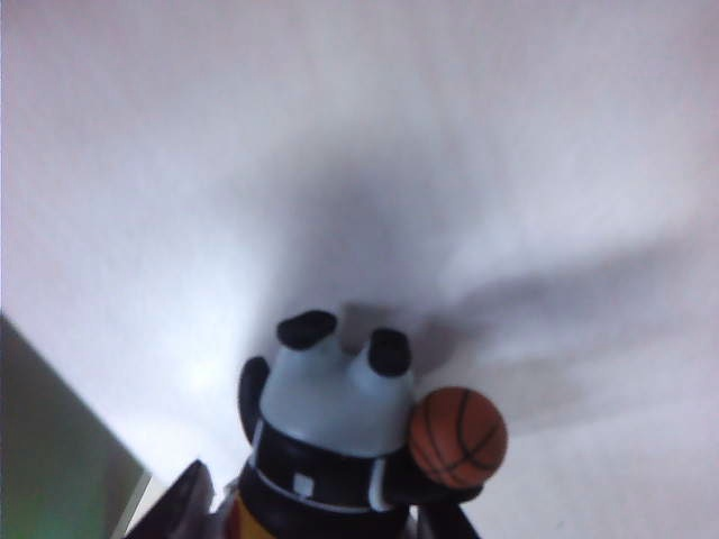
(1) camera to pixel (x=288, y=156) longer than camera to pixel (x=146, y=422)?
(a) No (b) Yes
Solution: a
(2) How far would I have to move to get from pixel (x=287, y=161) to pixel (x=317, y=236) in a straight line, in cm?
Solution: 1.4 centimeters
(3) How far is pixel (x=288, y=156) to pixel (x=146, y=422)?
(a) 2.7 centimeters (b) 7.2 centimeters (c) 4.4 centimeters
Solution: b
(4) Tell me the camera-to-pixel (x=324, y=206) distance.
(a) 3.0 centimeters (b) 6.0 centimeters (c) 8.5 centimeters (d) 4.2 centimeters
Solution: c
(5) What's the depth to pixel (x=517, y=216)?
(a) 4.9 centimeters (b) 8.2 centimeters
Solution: b
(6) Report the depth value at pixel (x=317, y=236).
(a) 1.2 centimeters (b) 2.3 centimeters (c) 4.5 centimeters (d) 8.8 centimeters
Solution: d
